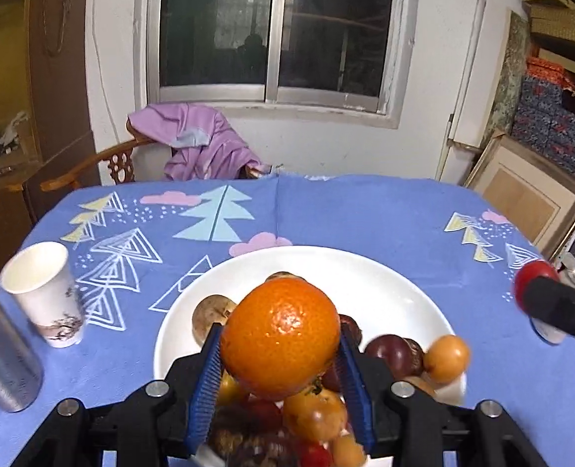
- whats closer to the camera point (x=137, y=155) or point (x=79, y=389)
Return JSON.
- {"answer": "point (x=79, y=389)"}
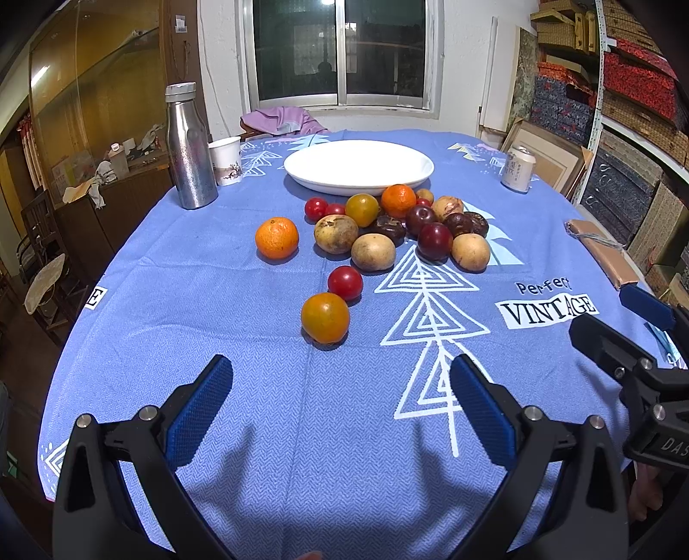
- whats closer to the camera point (x=158, y=216) or point (x=262, y=378)
Return JSON.
- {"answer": "point (x=262, y=378)"}
